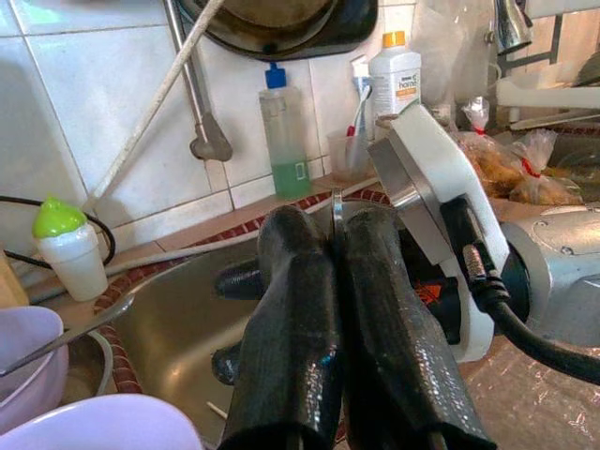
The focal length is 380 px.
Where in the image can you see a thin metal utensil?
(336, 208)

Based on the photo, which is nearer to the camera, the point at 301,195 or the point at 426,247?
the point at 426,247

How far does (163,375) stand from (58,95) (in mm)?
361

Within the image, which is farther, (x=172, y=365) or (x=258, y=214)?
(x=258, y=214)

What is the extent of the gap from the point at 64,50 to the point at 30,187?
16.8 centimetres

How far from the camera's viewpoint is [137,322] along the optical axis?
0.43 metres

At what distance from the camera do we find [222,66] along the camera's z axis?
0.56 meters

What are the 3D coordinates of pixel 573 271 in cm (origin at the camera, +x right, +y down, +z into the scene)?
(11.2, 1.9, 15.3)

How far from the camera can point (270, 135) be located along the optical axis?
0.59m

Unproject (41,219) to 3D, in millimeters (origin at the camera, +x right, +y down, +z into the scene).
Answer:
(-266, -6, 383)

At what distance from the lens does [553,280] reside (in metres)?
0.15

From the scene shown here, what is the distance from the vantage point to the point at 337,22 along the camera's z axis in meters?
0.60

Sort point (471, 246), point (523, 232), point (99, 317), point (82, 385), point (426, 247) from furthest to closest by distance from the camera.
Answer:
point (82, 385) > point (99, 317) > point (523, 232) > point (426, 247) > point (471, 246)

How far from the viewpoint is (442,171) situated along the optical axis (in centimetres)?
11.9

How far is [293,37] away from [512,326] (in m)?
0.56

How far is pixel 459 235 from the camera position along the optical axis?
11.6 centimetres

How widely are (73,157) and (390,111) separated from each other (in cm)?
52.5

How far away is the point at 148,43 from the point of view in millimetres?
492
